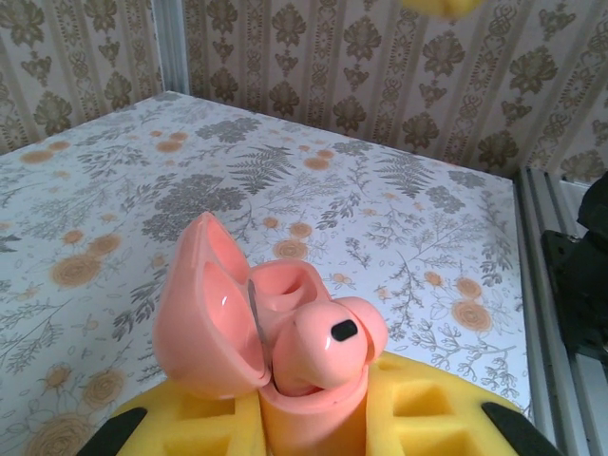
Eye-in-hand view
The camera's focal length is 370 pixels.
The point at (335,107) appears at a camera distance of 0.733 metres.
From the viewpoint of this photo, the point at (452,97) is 0.642 metres away.
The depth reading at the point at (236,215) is 0.469 metres.
